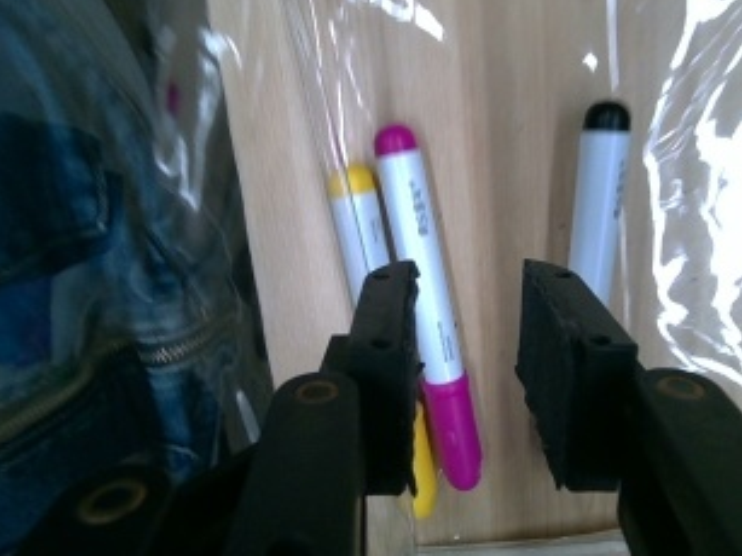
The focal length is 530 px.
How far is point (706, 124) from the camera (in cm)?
17.3
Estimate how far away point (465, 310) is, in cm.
19.4
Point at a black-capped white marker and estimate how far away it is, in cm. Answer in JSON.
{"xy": [598, 204], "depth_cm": 16.7}
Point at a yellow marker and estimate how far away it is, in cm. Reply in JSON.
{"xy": [354, 230], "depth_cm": 17.9}
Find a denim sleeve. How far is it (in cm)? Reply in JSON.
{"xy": [22, 218], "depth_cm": 19.5}
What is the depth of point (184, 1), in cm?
18.0
